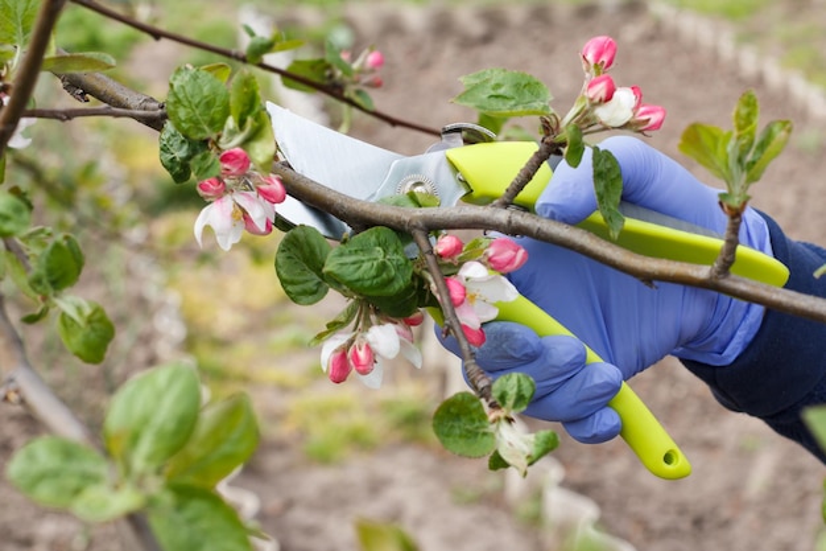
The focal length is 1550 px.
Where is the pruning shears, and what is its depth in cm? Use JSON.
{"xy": [480, 186], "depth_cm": 58.4}
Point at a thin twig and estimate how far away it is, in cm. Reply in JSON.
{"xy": [454, 321], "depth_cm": 47.5}
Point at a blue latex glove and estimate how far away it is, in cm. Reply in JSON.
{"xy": [616, 297], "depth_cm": 67.3}
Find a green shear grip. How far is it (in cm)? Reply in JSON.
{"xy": [622, 403], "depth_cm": 60.3}
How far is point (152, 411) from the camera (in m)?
0.37
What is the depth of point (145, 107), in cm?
51.1
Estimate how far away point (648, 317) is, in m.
0.68
